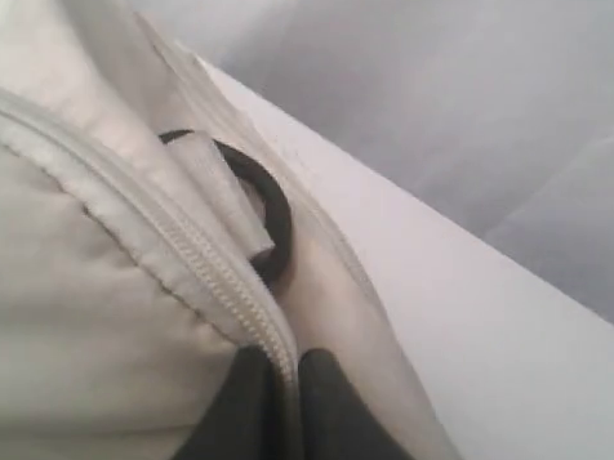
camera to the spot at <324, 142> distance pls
Approximately 50.0 cm.

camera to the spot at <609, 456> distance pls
Approximately 44.7 cm.

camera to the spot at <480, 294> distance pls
Approximately 48.0 cm.

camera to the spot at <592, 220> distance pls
Approximately 51.6 cm.

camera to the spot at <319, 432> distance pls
Approximately 8.8 cm.

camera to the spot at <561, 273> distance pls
Approximately 56.5 cm.

